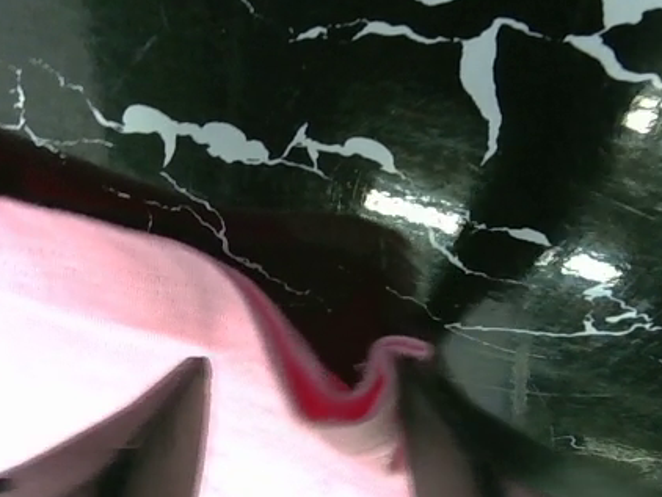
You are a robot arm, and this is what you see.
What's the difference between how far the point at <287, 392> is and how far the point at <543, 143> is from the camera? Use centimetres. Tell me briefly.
Just about 5.3 centimetres.
